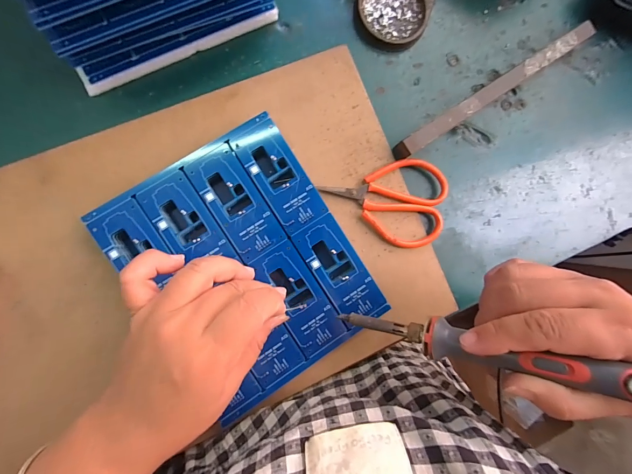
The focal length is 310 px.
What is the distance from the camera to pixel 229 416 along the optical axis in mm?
239

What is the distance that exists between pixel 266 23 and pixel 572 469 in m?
1.182

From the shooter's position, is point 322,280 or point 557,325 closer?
point 557,325

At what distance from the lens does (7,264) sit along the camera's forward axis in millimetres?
240

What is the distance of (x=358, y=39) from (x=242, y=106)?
125 mm

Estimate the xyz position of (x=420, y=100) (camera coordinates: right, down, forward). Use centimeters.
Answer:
(9.8, -12.8, 28.9)

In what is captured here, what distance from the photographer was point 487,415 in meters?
0.218

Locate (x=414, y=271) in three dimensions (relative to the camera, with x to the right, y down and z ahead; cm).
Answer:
(9.0, 3.2, 28.1)

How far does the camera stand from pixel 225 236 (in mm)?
244

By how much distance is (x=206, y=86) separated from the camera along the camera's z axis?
264 millimetres

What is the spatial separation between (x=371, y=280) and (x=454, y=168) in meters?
0.135

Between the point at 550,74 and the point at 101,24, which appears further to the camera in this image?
the point at 550,74

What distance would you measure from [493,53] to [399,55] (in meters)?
0.095

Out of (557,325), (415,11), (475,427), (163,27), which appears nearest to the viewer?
(557,325)

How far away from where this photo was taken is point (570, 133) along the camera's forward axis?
307 mm

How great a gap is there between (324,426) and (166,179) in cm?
20.9

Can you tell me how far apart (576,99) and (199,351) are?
0.399m

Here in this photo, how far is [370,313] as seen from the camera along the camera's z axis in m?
0.256

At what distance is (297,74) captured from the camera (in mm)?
269

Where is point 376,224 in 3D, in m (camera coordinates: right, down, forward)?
(0.053, -0.011, 0.272)

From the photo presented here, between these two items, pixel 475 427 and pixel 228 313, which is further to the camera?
pixel 475 427

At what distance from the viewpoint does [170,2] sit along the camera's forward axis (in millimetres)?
219

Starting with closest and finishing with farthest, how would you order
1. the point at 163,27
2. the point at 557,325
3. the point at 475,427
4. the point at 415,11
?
the point at 557,325 → the point at 475,427 → the point at 163,27 → the point at 415,11
